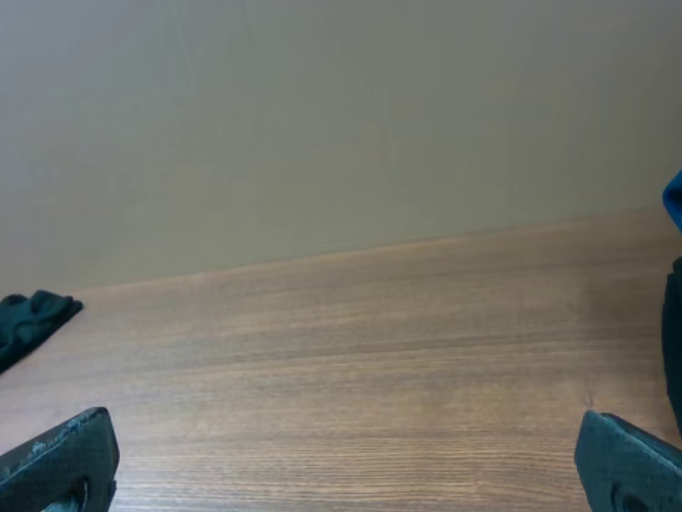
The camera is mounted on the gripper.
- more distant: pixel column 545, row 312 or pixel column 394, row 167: pixel column 394, row 167
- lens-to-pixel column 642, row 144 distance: 519 millimeters
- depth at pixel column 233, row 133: 601 millimeters
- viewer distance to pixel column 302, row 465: 338 millimeters
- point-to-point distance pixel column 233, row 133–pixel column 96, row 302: 330 millimeters
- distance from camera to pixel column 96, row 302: 708 millimeters
